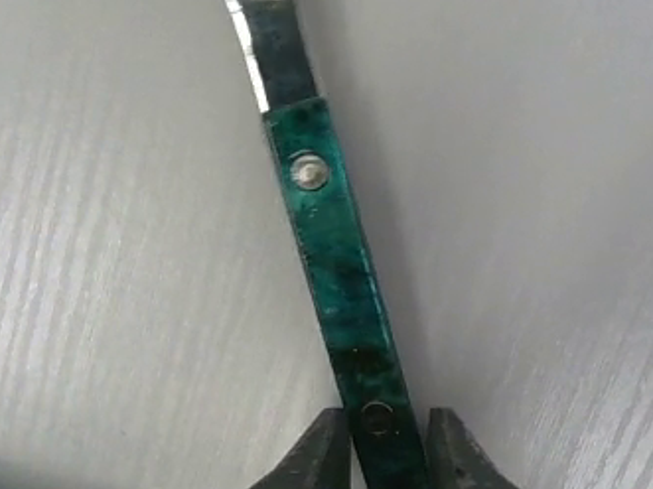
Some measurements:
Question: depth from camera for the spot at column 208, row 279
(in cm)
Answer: 15.1 centimetres

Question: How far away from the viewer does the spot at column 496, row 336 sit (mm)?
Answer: 143 millimetres

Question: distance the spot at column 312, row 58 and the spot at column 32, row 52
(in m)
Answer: 0.052 metres

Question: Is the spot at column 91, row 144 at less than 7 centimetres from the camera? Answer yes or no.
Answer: no

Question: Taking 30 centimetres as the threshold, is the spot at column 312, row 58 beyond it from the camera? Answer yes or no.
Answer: no

